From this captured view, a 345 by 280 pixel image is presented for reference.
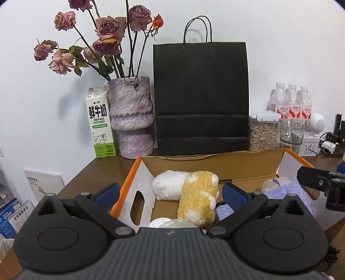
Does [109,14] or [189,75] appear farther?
[109,14]

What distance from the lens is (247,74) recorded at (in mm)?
358

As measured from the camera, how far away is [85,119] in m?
0.582

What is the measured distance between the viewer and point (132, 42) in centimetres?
33.8

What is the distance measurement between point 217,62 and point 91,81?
45.3cm

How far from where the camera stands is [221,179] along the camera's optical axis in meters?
0.332

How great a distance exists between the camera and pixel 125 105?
415mm

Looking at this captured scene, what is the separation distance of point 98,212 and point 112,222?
0.012 meters

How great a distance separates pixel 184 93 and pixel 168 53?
0.388 feet

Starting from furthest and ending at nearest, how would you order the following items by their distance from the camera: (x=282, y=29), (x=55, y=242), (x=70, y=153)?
(x=70, y=153) > (x=282, y=29) > (x=55, y=242)

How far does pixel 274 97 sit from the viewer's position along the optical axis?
1.455ft

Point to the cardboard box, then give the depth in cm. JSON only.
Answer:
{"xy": [215, 165], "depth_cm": 32.1}

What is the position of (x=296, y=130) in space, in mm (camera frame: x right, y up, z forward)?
(421, 45, 417)

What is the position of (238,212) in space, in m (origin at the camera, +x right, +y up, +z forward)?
(0.035, -0.036, 0.073)

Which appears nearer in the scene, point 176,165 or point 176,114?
point 176,165

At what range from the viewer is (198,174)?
0.859 feet

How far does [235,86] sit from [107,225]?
41.6 centimetres

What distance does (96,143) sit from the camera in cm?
49.0
